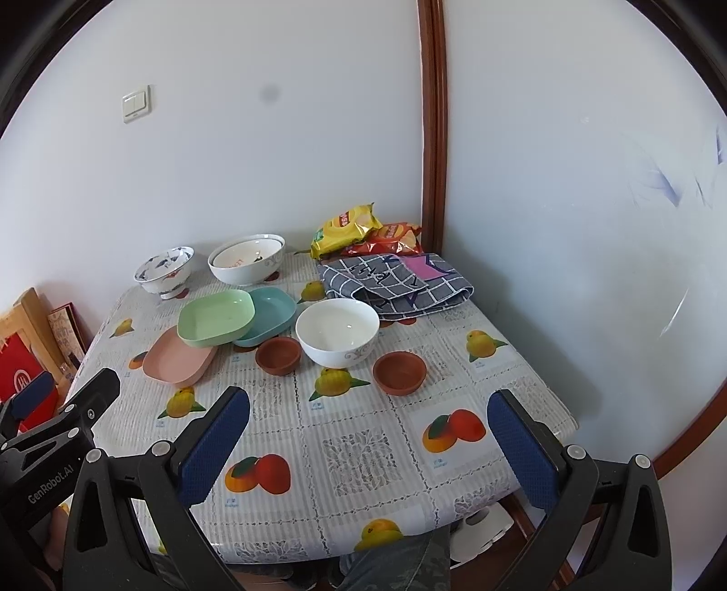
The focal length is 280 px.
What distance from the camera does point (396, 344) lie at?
44.9 cm

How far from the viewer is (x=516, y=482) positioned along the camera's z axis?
10.08 inches

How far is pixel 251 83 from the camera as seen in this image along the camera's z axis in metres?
0.476

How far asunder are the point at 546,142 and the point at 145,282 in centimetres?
88.7

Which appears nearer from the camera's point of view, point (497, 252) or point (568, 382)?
point (568, 382)

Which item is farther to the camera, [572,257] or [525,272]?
[525,272]

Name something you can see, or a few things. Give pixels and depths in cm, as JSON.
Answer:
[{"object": "green plate", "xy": [216, 317], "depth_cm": 45.8}]

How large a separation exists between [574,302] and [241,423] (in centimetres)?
53.3

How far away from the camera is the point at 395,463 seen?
0.288 metres

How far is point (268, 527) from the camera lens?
8.52 inches

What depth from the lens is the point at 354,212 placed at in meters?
0.652

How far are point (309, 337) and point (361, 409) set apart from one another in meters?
0.134

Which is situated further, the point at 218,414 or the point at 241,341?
the point at 241,341

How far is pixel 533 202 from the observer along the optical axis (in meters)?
0.458

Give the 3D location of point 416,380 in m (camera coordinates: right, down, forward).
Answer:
(0.063, 0.093, 0.360)

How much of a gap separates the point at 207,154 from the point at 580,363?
3.157ft

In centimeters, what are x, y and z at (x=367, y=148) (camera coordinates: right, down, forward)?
(-0.5, -44.1, 67.4)

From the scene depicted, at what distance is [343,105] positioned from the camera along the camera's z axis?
586 mm
